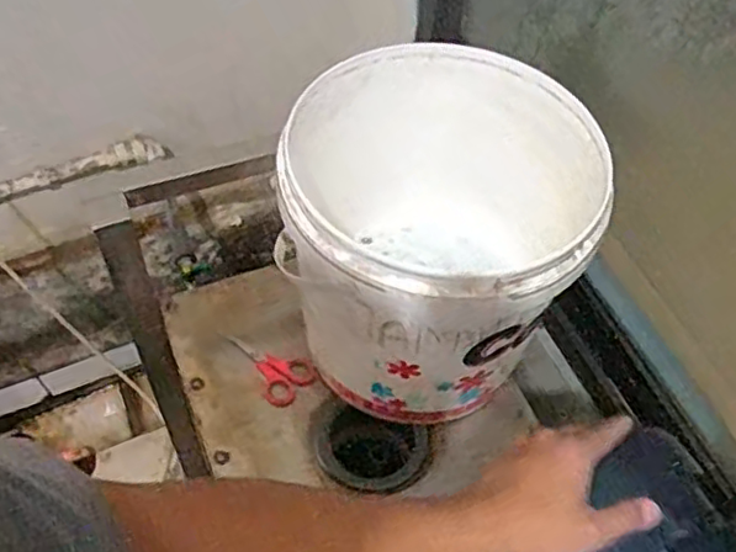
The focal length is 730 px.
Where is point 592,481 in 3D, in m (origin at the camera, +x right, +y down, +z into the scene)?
(0.162, 0.148, 0.526)

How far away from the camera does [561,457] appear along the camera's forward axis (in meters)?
0.52

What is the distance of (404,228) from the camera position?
986 millimetres

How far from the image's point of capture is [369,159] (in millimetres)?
883

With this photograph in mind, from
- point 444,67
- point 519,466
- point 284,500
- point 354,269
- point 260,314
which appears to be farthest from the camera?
point 260,314

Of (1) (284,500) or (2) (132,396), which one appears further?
(2) (132,396)

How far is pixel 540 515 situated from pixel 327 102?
47.7cm

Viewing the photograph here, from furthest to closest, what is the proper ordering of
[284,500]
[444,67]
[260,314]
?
[260,314] > [444,67] > [284,500]

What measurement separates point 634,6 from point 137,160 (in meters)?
0.83

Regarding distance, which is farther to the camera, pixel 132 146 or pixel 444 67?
pixel 132 146

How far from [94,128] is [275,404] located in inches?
20.69

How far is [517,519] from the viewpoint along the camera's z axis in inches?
19.51

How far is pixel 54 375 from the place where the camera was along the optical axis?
151.8 cm

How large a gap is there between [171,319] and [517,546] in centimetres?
53.2

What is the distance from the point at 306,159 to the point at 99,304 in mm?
712

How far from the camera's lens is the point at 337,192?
0.93m

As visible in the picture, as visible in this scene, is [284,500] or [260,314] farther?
[260,314]

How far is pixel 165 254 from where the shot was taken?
54.21 inches

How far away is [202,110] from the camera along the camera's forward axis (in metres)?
1.25

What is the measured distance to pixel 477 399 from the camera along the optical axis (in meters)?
0.81

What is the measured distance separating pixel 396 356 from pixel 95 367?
104.2 centimetres

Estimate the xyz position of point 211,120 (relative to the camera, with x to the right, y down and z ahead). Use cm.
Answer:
(-27.3, -27.2, 127.7)

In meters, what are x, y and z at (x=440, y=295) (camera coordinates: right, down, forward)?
(0.059, 0.016, 0.597)
